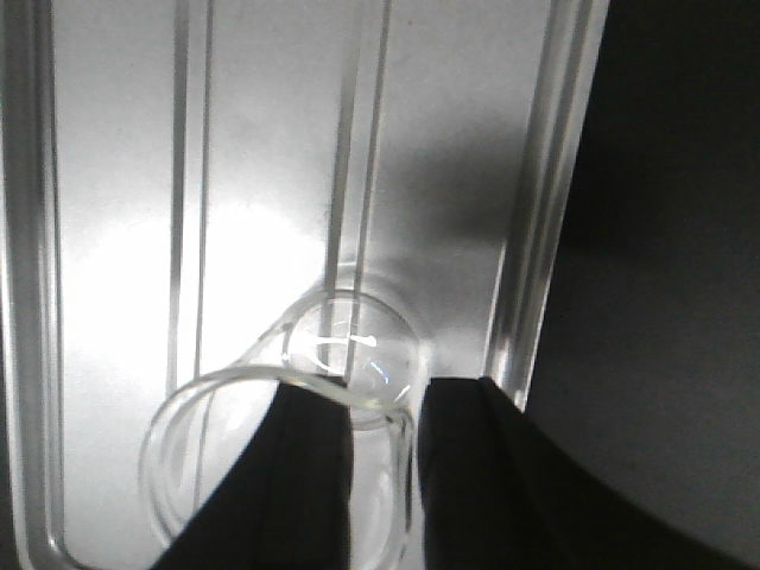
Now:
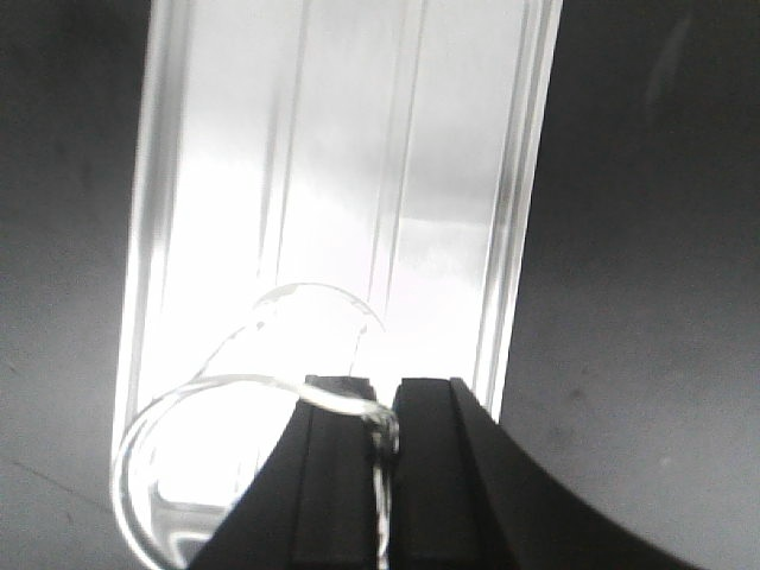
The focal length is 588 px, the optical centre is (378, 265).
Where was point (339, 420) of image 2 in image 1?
on the gripper
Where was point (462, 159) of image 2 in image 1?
[460, 155]
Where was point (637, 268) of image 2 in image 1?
[729, 331]
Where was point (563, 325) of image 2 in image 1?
[605, 406]
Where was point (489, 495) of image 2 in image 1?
on the gripper
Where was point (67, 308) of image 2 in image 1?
out of view
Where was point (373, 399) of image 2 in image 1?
on the gripper
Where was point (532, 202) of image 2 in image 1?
[568, 224]
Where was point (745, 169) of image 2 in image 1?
out of view
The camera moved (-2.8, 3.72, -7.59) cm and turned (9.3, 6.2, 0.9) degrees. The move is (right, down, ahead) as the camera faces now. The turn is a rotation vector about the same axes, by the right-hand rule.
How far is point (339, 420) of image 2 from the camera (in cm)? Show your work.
Match in image 1: it moves with the camera, so can't triangulate
Depth ≈ 9.6 cm
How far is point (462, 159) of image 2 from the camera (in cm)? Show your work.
Match in image 1: (460, 155)
Lens distortion: small
Corrected for the turn = (460, 155) rotated by (-9.3, -6.2, -0.9) degrees = (394, 252)
Parallax in y = 252 - 159 = 93 px
Pixels from centre = 252 - 265 = -13 px
Depth = (focal length · move down - pixels from centre · move ahead) / parallax = (588 · 3.72 - (-13) · (-7.59)) / 93 = (2187.36 - 98.67) / 93 = 2088.69 / 93 = 22.5 cm
